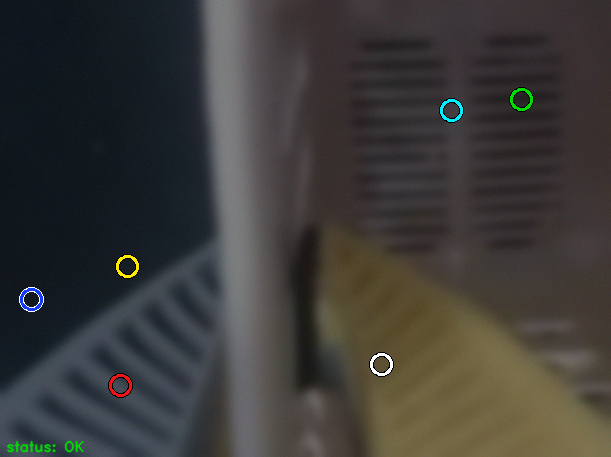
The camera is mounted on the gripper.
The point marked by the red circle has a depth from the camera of 10.4cm.
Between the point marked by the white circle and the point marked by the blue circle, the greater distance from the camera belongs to the point marked by the blue circle.
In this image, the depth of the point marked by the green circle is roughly 24.1cm.
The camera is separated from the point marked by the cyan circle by 24.2cm.
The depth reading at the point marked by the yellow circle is 24.9cm.
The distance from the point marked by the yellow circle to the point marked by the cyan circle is 8.2cm.
